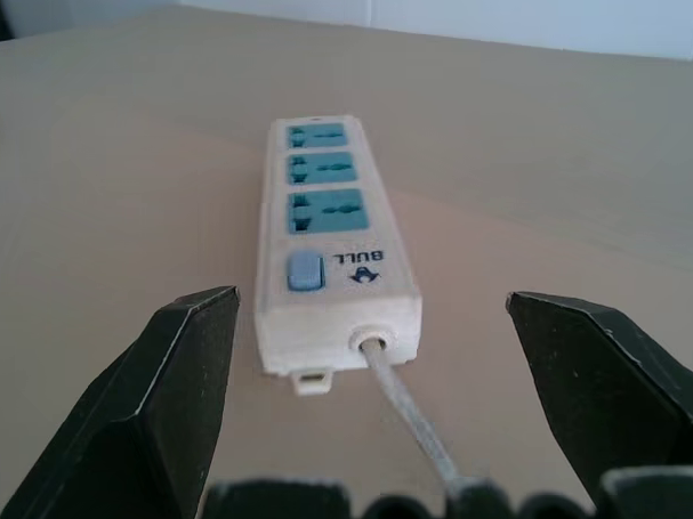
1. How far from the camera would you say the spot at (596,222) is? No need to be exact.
290 mm
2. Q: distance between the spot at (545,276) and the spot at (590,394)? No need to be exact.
188 mm
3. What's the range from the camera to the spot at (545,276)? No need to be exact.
249 mm
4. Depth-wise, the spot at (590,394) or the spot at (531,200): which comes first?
the spot at (590,394)
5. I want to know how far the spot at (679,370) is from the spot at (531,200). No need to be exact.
264 mm
